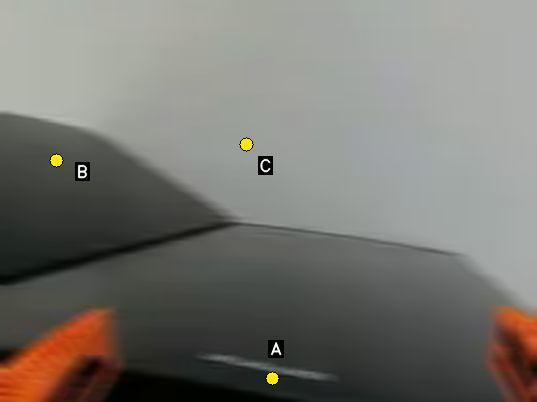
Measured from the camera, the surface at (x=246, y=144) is 104 centimeters away.
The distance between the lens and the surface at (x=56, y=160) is 77 centimeters.
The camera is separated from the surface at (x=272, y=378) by 26 centimeters.
